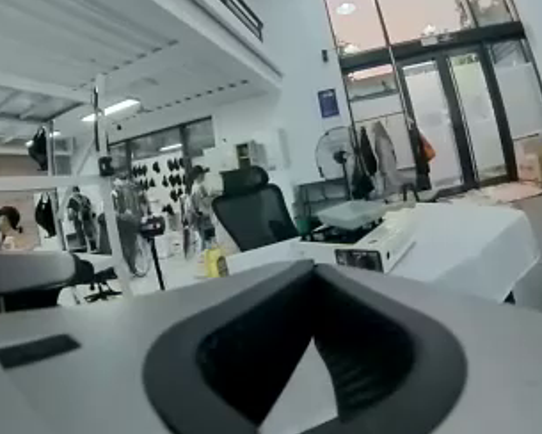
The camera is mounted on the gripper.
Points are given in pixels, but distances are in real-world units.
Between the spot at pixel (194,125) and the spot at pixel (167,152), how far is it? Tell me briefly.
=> About 2.8 feet.
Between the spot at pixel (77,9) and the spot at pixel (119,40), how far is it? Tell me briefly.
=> About 2.2 feet.
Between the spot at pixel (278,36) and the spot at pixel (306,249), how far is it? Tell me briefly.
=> About 14.7 feet.
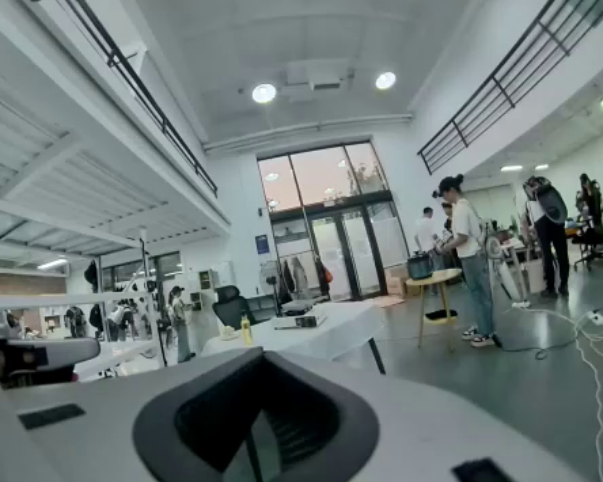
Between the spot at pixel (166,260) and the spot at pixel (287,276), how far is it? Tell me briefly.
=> About 11.0 feet.
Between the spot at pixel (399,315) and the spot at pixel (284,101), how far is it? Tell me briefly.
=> About 19.0 feet.
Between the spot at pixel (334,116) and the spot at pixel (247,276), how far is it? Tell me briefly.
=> About 17.2 feet.
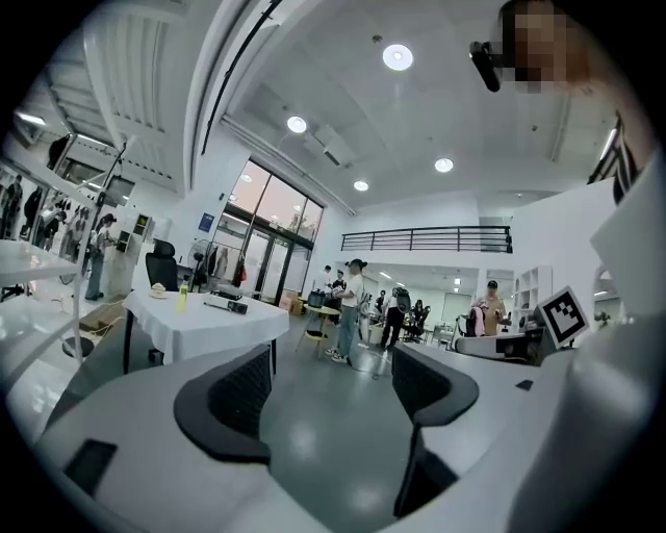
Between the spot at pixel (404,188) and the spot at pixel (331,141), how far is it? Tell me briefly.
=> About 11.1 feet.
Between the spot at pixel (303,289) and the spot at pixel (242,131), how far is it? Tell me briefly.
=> About 19.0 feet.
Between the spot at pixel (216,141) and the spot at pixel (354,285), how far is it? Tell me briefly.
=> About 17.7 feet.
